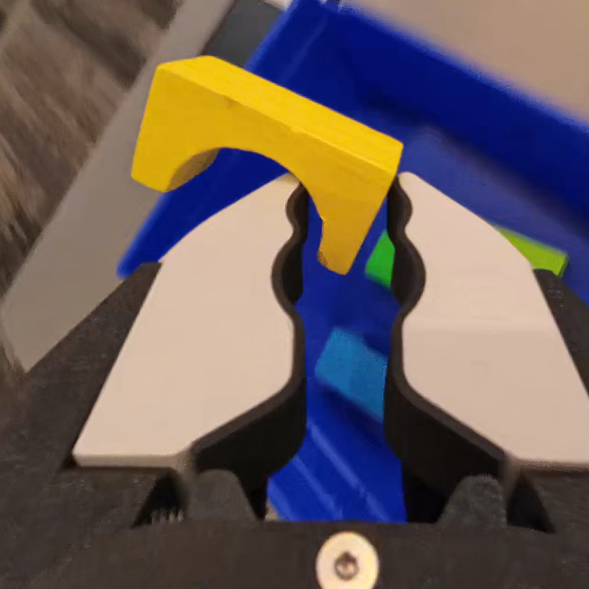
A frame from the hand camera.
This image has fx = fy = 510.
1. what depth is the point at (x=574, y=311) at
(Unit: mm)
82 millimetres from the camera.
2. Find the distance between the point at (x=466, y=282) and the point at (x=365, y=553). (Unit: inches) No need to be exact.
Roughly 2 inches.
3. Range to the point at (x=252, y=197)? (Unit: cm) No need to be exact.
About 11 centimetres from the camera.
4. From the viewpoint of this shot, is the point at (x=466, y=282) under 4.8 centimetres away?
No.
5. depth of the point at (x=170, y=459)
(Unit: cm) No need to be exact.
It's 7 centimetres away.
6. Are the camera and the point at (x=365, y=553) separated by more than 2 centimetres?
Yes.
